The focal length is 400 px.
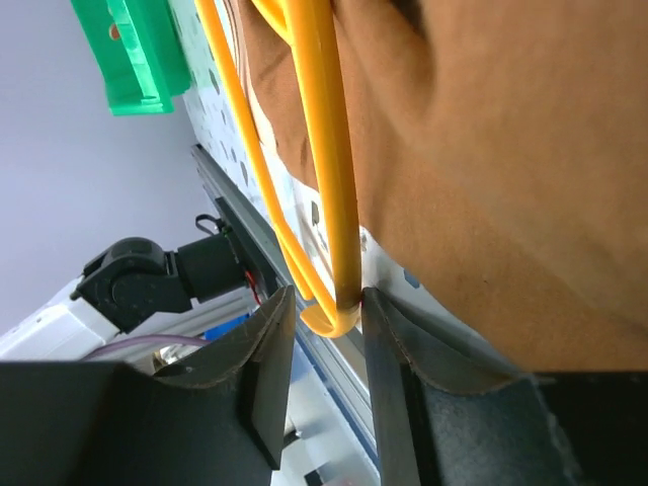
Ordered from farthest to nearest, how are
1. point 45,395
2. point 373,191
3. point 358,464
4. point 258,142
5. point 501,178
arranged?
point 358,464 → point 258,142 → point 373,191 → point 501,178 → point 45,395

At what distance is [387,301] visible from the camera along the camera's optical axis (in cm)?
12.7

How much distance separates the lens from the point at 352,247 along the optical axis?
4.59 inches

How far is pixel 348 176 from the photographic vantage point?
4.09 inches

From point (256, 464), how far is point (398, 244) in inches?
2.55

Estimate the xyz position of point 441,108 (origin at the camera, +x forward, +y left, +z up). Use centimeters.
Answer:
(7.5, -2.1, 2.7)

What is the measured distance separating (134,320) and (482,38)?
1.272 ft

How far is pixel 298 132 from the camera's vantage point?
0.461 ft

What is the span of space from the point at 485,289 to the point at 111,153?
2.099ft

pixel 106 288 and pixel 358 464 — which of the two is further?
pixel 106 288

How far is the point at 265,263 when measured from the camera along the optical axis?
346 millimetres

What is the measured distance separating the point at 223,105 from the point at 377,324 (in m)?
0.23

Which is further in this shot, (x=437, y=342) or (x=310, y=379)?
(x=310, y=379)

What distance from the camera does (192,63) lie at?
33.7 cm

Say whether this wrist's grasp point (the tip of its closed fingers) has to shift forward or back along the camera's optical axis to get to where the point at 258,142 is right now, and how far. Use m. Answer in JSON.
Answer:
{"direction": "forward", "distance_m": 0.060}

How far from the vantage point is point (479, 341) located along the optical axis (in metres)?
0.10

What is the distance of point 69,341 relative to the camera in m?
0.36

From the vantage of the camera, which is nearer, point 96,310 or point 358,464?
point 358,464

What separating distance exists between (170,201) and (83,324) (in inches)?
13.19

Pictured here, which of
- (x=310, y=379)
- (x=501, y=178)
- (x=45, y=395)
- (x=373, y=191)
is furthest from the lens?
(x=310, y=379)

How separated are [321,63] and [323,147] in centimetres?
1.9

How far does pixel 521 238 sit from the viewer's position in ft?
0.23

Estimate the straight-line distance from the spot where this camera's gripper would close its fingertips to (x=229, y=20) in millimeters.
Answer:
140

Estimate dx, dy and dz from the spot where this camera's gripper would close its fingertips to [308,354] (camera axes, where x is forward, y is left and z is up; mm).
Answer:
(165, 17, -65)

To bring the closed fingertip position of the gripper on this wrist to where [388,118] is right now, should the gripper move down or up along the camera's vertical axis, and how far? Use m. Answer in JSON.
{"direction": "up", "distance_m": 0.048}

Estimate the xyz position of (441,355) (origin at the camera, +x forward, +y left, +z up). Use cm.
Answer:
(8.3, -2.3, -2.2)

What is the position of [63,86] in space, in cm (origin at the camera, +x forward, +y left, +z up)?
(53.1, 36.3, 22.0)
